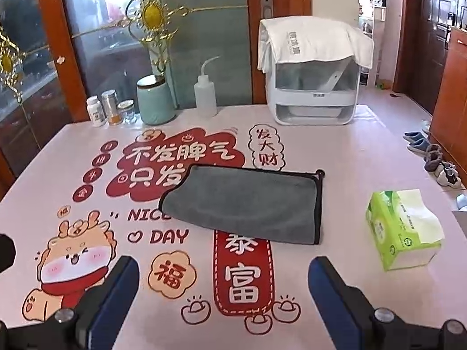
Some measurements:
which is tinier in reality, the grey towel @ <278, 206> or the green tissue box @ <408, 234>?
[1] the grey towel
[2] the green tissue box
[2] the green tissue box
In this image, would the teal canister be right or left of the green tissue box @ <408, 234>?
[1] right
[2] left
[2] left
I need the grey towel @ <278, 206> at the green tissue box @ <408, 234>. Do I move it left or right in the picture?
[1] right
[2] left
[1] right
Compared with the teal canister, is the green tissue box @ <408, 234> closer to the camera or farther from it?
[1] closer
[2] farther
[1] closer
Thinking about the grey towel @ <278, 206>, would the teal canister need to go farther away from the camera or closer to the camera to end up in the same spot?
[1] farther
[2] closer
[2] closer
